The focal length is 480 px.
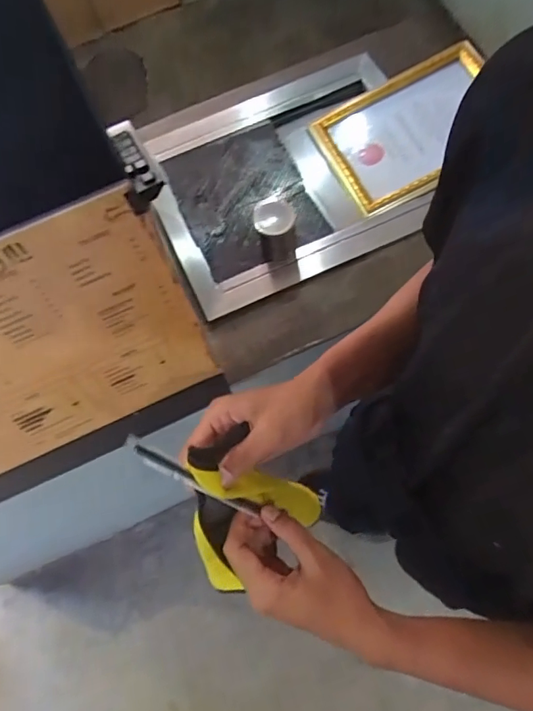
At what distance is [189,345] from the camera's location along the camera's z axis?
627 millimetres

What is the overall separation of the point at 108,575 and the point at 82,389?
119.3 cm

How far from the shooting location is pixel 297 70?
104.9 centimetres

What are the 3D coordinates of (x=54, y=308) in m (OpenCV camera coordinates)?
(-0.227, -0.050, 0.519)

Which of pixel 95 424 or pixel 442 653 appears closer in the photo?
pixel 442 653

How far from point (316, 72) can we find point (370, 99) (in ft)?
0.442

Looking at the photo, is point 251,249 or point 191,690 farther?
point 191,690

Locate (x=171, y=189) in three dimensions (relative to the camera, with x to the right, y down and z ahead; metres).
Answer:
(-0.181, -0.315, 0.924)

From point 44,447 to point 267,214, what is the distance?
47.2 centimetres

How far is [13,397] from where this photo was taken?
578 millimetres

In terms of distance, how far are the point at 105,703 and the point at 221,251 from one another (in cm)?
138.9

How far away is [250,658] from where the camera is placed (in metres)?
1.439

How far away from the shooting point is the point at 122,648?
1474mm

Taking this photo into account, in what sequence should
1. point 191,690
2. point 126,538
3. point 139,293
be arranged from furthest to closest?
point 126,538 → point 191,690 → point 139,293

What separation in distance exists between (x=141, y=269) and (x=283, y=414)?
0.777ft

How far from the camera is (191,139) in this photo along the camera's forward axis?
976 mm

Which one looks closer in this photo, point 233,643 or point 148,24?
point 233,643

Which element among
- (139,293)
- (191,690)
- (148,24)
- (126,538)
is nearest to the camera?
(139,293)

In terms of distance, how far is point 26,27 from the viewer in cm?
38.0

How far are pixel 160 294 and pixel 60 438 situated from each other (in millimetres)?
257

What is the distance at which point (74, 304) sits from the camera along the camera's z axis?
52.4cm

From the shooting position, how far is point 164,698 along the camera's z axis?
141.8cm

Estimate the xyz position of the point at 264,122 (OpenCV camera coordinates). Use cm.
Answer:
(-0.3, -47.5, 99.0)
